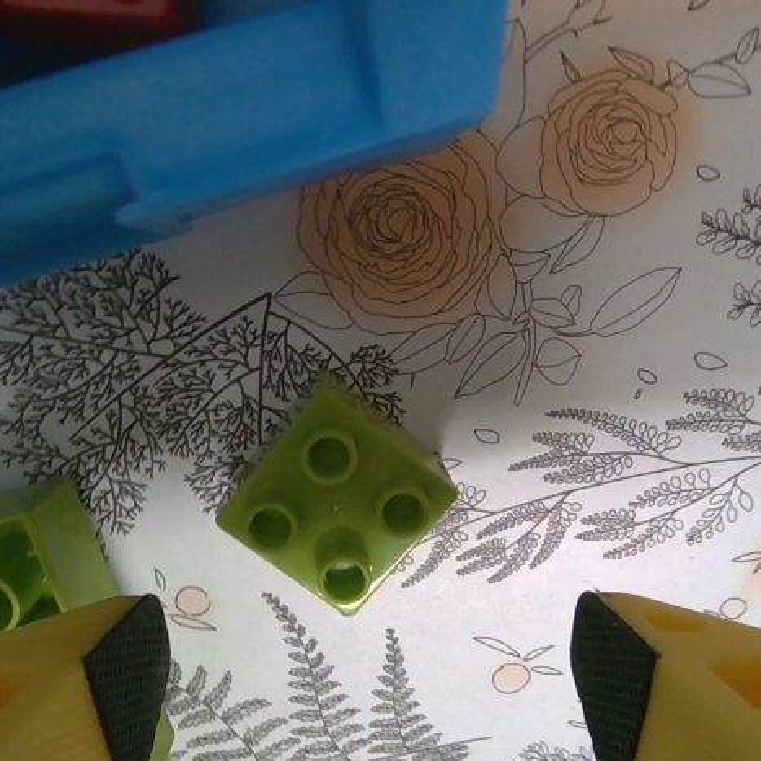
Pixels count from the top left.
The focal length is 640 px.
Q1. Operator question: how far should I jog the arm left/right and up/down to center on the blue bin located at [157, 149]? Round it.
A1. Left: 2 centimeters; up: 7 centimeters

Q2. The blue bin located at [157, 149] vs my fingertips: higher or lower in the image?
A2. Higher

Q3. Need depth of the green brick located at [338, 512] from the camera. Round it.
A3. 11 centimeters

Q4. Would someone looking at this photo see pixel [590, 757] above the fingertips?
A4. No

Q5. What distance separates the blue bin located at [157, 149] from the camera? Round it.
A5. 6 centimeters

